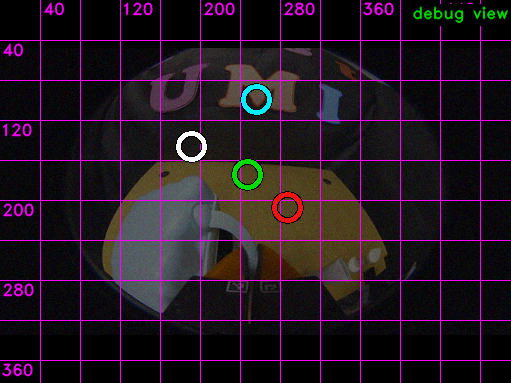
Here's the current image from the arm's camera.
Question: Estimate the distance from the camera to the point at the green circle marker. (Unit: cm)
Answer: 57

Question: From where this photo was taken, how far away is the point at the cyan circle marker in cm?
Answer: 39

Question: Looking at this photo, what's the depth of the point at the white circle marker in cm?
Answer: 54

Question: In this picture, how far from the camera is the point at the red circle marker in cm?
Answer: 44

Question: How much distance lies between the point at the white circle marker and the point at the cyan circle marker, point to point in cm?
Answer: 39

